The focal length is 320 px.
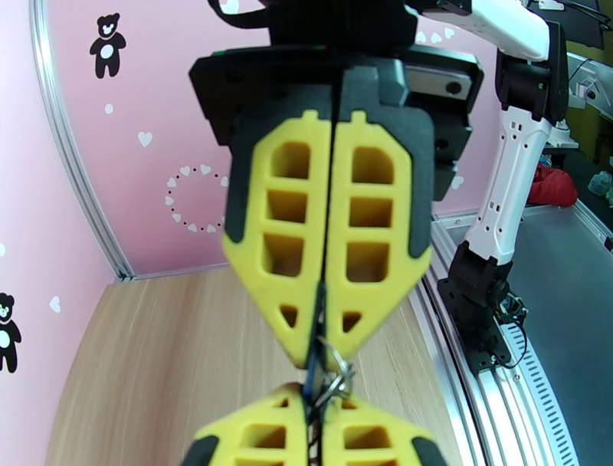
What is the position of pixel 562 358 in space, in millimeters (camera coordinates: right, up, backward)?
(396, -187, -358)

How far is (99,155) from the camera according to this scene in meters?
0.587

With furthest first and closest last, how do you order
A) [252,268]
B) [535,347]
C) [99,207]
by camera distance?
1. [99,207]
2. [535,347]
3. [252,268]

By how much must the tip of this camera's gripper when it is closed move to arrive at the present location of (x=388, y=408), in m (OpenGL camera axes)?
(0.098, -0.176, -0.288)

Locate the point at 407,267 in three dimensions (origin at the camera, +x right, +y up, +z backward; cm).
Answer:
(2.2, -0.6, -7.3)

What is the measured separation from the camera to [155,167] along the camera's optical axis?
0.621 m

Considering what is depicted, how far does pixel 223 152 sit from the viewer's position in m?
0.618

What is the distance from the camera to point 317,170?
7.7 cm

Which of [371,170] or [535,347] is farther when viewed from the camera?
[535,347]

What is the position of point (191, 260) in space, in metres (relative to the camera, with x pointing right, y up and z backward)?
(-0.308, -0.051, -0.764)

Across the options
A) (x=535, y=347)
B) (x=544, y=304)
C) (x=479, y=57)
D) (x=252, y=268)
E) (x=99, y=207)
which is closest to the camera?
(x=252, y=268)

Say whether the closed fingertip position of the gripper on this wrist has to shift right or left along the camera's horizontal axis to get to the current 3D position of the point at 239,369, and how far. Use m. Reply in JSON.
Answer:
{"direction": "left", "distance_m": 0.119}

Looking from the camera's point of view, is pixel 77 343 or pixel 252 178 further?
pixel 77 343

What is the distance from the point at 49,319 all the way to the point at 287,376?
0.507m

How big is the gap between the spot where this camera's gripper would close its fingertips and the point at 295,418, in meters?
0.022

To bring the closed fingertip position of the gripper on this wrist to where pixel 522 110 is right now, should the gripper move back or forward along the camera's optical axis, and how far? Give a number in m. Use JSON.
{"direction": "forward", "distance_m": 0.202}

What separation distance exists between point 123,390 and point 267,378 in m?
0.270

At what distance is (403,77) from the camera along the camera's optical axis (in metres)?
0.081

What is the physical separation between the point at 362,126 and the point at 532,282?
595 mm

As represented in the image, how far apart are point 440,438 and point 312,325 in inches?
14.94

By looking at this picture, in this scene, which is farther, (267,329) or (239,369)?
(267,329)

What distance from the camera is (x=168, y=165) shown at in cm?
62.3

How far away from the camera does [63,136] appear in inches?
20.80

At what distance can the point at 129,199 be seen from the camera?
0.658 meters

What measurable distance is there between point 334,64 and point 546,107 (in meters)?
0.335

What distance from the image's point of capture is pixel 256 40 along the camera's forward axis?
0.495 m

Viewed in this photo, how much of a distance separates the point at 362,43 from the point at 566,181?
0.873m
